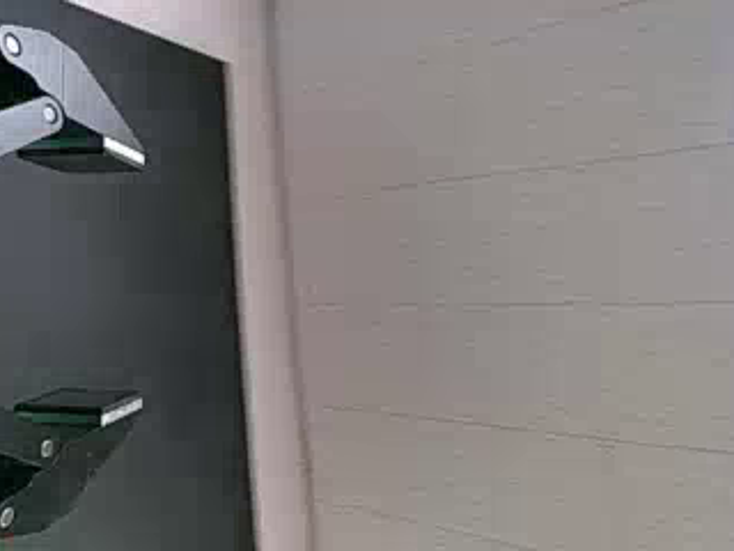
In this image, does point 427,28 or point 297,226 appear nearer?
point 427,28

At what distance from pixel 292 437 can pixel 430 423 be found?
404 millimetres

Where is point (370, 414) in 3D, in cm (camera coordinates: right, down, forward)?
(0.8, 37.5, 133.5)

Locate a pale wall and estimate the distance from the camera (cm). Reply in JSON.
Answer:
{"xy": [556, 253], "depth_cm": 108.0}

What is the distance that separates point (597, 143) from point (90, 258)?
3.278 ft

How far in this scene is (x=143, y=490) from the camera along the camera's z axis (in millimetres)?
931

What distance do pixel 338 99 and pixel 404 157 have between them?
0.248 meters

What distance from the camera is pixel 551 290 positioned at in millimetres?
1090

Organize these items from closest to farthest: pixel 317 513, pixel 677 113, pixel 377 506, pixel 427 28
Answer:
pixel 677 113 → pixel 427 28 → pixel 377 506 → pixel 317 513

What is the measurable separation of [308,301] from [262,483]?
1.622 ft

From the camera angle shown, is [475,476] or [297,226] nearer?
[475,476]

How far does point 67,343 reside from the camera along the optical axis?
811 mm

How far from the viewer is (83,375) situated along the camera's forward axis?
0.835 metres

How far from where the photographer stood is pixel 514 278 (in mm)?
1126

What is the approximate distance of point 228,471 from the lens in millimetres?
1129

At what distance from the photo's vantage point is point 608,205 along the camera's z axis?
1.024m

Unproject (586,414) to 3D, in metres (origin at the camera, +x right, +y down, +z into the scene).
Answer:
(0.474, 0.301, 1.081)

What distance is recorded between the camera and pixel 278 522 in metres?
1.326
